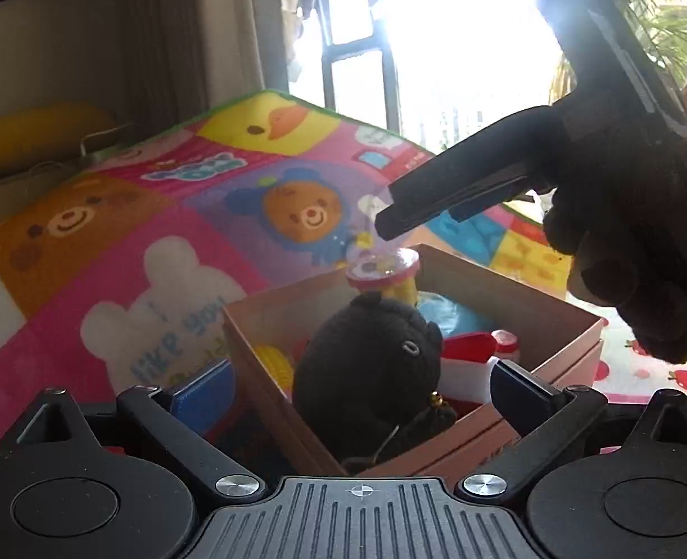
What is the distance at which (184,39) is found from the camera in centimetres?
61.7

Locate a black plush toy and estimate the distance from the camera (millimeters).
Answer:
(365, 357), 183 millimeters

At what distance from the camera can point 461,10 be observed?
197.6 cm

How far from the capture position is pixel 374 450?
0.168 metres

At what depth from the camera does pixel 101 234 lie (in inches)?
13.71

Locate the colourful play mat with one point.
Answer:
(135,239)

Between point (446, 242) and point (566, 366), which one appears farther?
point (446, 242)

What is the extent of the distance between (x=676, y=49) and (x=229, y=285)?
1848 mm

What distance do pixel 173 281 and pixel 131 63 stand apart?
2.923ft

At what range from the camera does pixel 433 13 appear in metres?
2.131

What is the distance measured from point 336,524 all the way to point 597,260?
15.4cm

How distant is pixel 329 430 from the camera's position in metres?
0.177

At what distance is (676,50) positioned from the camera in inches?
42.95

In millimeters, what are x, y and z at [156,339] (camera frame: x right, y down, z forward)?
(-157, 51, 326)

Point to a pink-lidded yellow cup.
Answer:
(388, 276)

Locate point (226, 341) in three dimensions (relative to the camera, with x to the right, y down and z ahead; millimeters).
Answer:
(-92, 49, 320)

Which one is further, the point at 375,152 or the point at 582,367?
the point at 375,152

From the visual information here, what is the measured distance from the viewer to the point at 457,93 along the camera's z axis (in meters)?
2.289

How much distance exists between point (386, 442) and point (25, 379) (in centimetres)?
29.8

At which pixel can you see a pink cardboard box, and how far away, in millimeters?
(539, 323), 284 millimeters

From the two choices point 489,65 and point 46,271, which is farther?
point 489,65
